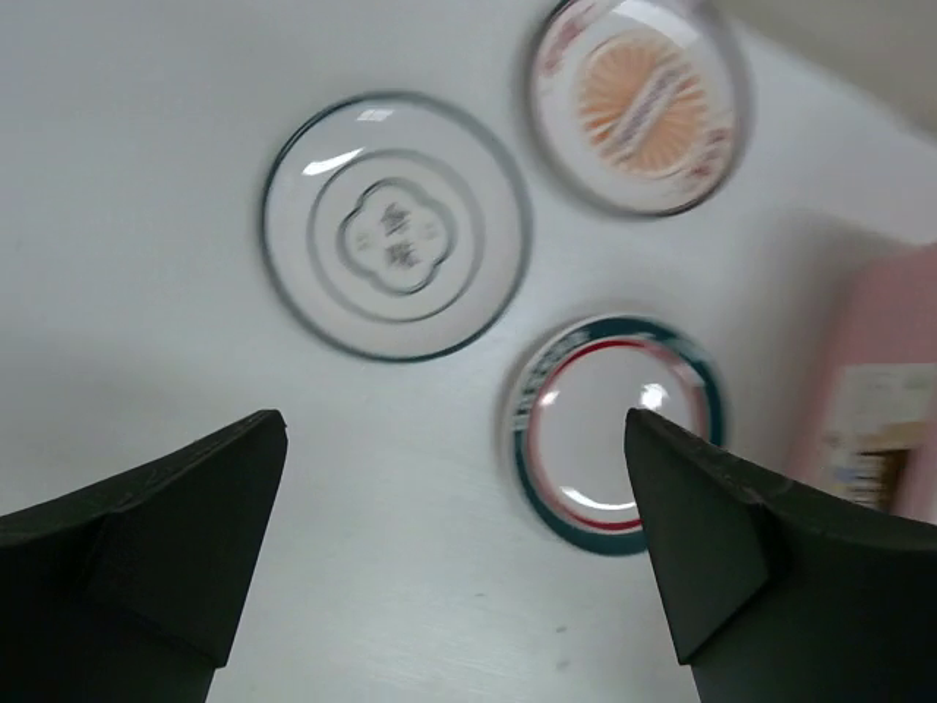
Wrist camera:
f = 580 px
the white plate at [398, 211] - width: 18.2 centimeters
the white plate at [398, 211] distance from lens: 39.3 centimeters
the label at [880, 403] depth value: 39.5 centimeters
